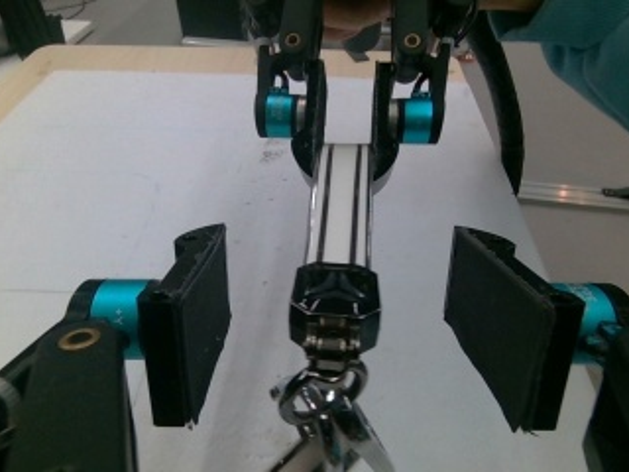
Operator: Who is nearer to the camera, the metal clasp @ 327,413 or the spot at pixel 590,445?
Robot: The spot at pixel 590,445 is closer.
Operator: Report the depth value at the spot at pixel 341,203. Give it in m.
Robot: The depth is 0.119 meters.
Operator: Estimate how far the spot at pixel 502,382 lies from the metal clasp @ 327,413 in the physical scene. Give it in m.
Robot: Just about 0.036 meters.
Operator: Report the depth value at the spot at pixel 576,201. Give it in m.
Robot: Roughly 1.155 meters.
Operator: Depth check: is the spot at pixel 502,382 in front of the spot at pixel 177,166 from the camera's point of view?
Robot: Yes
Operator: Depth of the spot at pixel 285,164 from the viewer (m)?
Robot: I'd estimate 0.389 meters.
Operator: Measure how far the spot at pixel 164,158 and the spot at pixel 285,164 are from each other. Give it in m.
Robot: It comes to 0.114 meters.
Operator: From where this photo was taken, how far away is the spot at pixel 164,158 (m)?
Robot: The depth is 0.390 meters.
